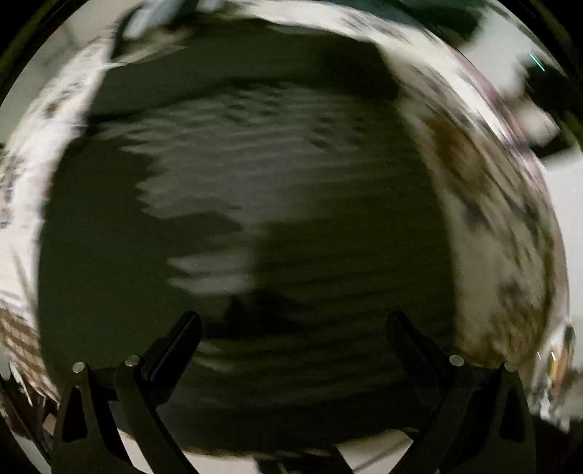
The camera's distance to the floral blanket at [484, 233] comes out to 0.19 m.
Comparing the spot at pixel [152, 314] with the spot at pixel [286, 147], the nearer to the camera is the spot at pixel [152, 314].
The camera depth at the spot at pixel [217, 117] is 0.20 m.
